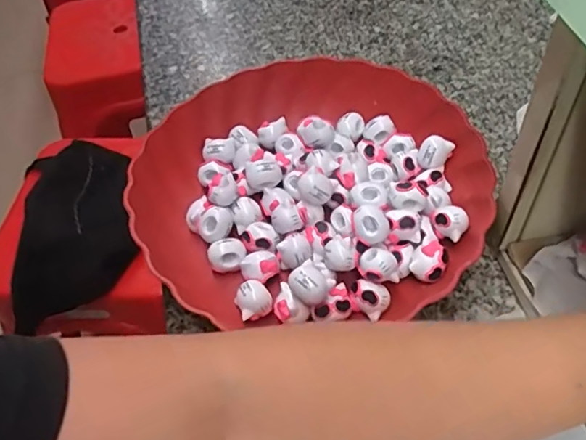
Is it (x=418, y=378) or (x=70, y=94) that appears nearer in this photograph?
(x=418, y=378)

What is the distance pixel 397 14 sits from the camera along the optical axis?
57.9 cm

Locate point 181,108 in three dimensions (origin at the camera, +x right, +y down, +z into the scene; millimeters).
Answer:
(-88, -88, 427)

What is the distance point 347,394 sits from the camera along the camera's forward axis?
231mm

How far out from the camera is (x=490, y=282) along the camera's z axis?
0.361m

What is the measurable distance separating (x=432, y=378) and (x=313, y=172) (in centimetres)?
17.8

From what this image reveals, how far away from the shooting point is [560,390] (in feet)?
0.762

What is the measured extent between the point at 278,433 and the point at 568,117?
0.669 ft

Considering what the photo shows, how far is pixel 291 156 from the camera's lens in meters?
0.423

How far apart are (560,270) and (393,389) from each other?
17.1cm

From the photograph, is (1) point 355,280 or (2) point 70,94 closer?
(1) point 355,280

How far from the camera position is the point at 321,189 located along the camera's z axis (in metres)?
0.373

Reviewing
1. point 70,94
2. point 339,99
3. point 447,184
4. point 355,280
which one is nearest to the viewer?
point 355,280

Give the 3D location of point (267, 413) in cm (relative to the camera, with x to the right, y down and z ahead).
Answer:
(-1.0, 7.9, 22.4)

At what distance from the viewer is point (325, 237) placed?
367 mm

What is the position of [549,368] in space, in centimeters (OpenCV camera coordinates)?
(11.2, 6.4, 23.3)

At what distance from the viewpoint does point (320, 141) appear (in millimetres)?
419

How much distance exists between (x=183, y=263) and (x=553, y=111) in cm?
25.6

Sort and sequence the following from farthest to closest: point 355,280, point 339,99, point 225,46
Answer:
point 225,46 > point 339,99 > point 355,280

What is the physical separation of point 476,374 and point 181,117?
0.966 ft

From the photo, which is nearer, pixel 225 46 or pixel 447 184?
pixel 447 184

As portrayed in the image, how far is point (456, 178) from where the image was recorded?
1.301 feet

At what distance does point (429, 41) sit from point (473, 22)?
0.061 metres
